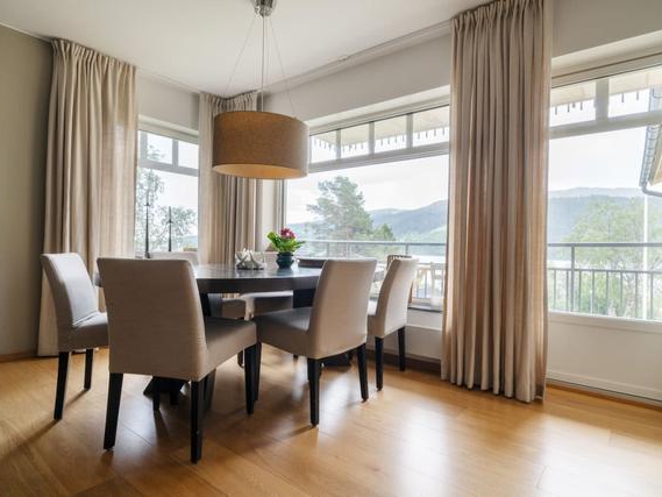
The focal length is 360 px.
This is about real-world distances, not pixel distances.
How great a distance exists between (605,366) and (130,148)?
4.24 metres

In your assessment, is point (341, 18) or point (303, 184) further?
point (303, 184)

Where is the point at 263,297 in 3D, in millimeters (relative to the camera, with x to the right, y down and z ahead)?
(-549, 401, 3020)

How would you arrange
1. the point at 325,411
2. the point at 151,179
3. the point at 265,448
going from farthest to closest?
the point at 151,179
the point at 325,411
the point at 265,448

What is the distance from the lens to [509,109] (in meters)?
2.37

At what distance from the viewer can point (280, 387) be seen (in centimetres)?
245

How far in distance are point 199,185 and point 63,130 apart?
1.35 metres

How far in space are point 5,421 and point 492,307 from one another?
9.38 ft

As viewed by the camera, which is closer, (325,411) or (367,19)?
(325,411)

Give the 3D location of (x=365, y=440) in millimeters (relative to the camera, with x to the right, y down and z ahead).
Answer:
(172, 933, 1766)

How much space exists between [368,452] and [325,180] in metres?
2.98

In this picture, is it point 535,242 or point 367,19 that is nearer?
point 535,242

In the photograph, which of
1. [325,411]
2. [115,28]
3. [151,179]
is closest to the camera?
[325,411]

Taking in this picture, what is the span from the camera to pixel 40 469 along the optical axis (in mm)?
1548

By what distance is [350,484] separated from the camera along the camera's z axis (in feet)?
4.72

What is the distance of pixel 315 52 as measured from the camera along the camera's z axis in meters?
3.22

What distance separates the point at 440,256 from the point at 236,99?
289 centimetres

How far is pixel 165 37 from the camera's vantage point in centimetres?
305

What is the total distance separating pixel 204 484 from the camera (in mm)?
1448

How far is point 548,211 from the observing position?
248cm

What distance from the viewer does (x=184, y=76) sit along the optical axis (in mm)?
3773

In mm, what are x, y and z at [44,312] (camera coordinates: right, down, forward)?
(-2344, 526, 3101)

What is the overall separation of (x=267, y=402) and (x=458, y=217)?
5.82 feet
